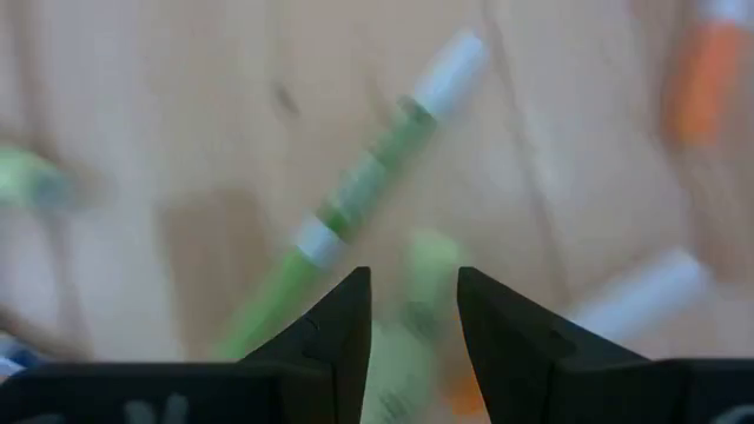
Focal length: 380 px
<question>alignment move for the pale green marker at (328, 229)?</question>
<answer>Shift it 1.1 inches to the left and 0.2 inches up.</answer>
<question>Gripper-to-orange-and-white marker at (702, 83) alignment offset, please.</question>
<answer>The move is 3.7 inches to the right and 2.1 inches up.</answer>
